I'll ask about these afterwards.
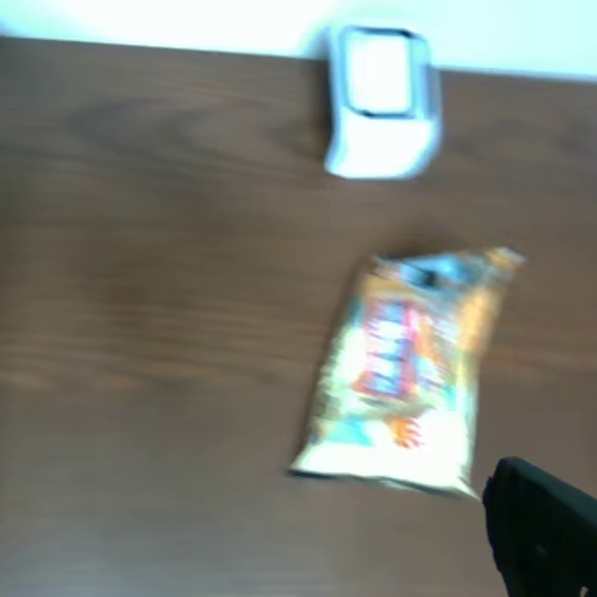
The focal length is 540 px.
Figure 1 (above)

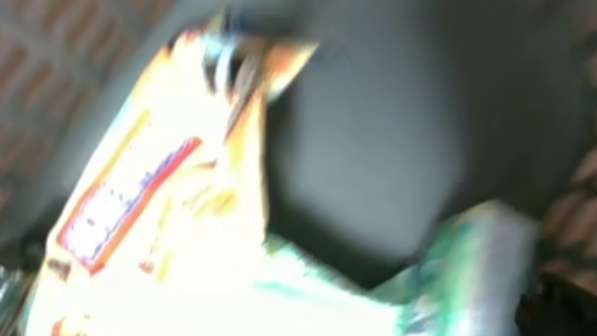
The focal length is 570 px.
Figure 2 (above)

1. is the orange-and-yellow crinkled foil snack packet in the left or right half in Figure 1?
Right.
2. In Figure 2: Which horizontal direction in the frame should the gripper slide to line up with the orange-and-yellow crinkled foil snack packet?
Left.
